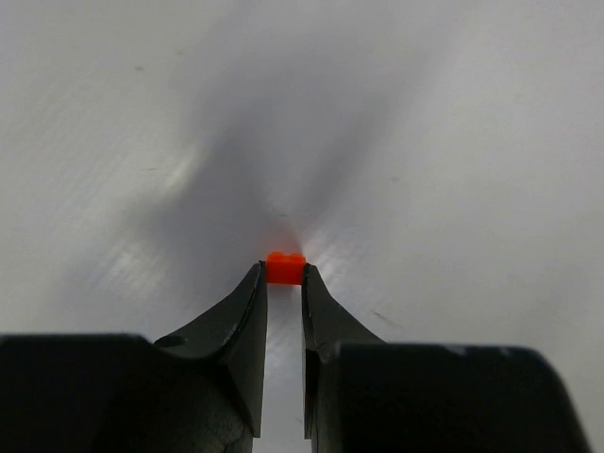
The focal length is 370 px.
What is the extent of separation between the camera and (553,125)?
0.164 metres

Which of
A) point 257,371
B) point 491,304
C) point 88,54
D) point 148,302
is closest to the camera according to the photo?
point 257,371

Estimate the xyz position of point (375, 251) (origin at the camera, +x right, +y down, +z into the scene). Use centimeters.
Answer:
(3.3, 1.0, 16.3)

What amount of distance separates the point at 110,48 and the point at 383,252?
132 mm

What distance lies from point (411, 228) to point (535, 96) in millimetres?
79

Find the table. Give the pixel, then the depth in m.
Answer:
(453, 142), 0.158 m

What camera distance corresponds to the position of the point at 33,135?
0.130 m

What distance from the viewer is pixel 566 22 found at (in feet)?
0.508

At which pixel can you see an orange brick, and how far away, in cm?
[285, 268], 14.7 cm

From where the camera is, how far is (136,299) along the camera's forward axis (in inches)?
5.88

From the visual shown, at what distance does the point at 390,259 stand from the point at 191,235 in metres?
0.086

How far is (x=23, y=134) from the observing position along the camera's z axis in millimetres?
130

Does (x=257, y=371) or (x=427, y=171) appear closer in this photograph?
(x=257, y=371)

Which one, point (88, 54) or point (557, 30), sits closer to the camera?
point (88, 54)

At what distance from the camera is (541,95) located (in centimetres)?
16.0

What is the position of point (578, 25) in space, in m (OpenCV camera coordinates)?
(0.119, -0.087, 0.156)

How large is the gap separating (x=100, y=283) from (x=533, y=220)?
7.63 inches

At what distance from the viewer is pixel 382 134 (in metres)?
0.152

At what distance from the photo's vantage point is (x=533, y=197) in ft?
0.561
